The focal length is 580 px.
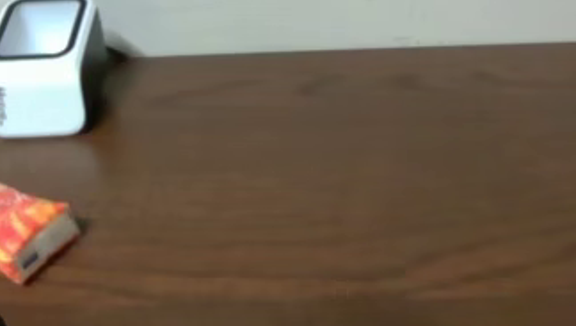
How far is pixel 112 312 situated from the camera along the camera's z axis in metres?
0.320

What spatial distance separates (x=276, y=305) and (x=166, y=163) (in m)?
0.169

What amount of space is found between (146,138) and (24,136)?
0.345 ft

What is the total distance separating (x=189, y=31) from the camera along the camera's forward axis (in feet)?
1.961

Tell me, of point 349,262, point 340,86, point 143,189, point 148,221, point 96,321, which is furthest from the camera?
point 340,86

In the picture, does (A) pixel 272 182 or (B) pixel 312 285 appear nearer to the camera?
(B) pixel 312 285

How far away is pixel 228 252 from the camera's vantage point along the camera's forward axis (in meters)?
0.356

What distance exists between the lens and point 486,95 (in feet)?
1.673

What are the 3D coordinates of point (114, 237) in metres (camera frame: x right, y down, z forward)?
(-0.111, 0.048, 0.372)

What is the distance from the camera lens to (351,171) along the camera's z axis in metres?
0.421

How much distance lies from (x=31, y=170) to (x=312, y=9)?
30.9cm

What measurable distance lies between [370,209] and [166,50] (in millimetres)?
327

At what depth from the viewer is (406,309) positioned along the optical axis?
1.028 ft

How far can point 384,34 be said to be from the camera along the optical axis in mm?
597

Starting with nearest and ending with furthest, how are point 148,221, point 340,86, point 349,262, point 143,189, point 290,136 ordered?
1. point 349,262
2. point 148,221
3. point 143,189
4. point 290,136
5. point 340,86

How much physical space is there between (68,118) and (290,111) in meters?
0.185

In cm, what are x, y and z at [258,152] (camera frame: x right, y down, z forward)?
(-2.3, -0.9, 45.0)

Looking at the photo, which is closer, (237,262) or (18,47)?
(237,262)

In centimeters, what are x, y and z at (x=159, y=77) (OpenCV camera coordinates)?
(-12.8, -8.5, 57.2)

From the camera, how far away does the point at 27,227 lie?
0.336 metres

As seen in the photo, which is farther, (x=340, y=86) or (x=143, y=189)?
(x=340, y=86)

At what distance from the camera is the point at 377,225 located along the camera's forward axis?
37.0 centimetres

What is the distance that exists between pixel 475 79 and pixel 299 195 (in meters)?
0.239
